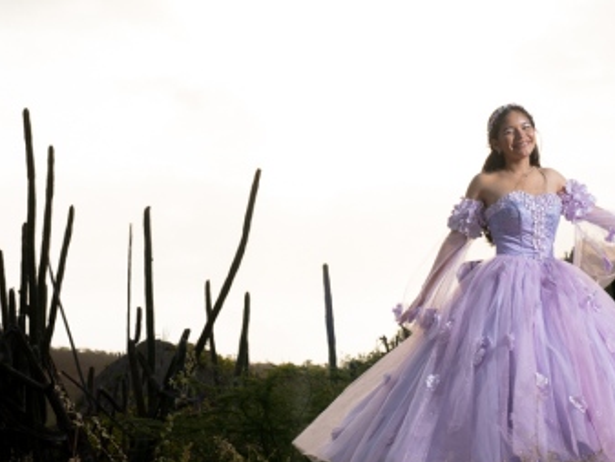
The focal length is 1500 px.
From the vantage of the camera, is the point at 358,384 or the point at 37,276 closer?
the point at 358,384

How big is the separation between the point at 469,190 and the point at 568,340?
4.57 feet

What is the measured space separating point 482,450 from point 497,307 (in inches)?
37.3

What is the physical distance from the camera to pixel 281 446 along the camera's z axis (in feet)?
38.2

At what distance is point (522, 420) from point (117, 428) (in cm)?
548

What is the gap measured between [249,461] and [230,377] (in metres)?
5.33

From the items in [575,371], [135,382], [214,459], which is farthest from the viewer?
[135,382]

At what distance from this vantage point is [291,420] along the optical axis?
38.3 feet

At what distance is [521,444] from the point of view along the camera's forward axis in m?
8.21

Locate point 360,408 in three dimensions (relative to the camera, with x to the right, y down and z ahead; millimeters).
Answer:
(329, 1101, 9329)

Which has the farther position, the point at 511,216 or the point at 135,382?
the point at 135,382

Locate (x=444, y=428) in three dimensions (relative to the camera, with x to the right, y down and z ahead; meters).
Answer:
(0.79, 1.13, 8.60)

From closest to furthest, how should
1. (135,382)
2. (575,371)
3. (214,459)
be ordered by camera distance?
(575,371) → (214,459) → (135,382)

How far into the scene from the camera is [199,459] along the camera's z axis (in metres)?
11.7

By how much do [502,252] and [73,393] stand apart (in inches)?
371

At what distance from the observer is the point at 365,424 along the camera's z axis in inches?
359

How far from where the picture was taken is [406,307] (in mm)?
9576

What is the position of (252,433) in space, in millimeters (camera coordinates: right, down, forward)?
(-426, 1578, 11700)

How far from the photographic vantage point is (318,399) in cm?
1182

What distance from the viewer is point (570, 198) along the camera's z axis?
966cm

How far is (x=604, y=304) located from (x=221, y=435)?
3809 mm

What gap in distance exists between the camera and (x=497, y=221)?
9318 millimetres

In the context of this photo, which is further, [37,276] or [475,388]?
[37,276]
